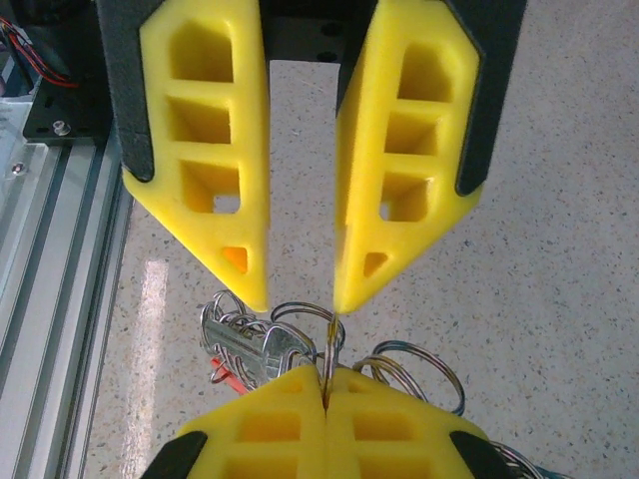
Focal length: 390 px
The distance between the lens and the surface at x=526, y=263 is 32 cm.
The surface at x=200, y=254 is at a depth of 8 cm.
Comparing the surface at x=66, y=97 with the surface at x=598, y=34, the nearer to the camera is the surface at x=66, y=97.
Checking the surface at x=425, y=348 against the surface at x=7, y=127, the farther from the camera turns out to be the surface at x=7, y=127.
